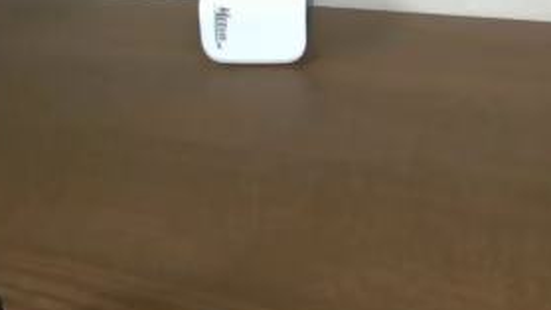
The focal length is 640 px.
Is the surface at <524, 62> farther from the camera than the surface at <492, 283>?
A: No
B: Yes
B: Yes

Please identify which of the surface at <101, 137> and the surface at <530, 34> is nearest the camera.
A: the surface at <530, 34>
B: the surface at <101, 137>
B: the surface at <101, 137>

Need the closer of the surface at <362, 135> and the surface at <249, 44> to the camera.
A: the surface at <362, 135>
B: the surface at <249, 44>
A: the surface at <362, 135>

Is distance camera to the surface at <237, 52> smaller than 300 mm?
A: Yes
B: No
B: No

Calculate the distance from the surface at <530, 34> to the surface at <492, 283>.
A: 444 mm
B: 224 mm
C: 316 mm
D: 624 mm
C: 316 mm

